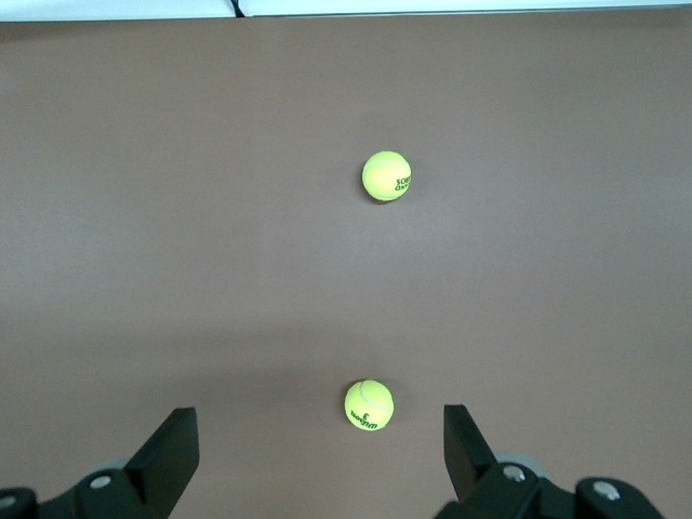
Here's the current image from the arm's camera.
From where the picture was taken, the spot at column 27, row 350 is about 0.601 meters away.
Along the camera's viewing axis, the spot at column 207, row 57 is 0.613 meters out.
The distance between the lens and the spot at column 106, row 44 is 0.611 meters.
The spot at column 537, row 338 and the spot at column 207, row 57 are 0.642 meters apart.
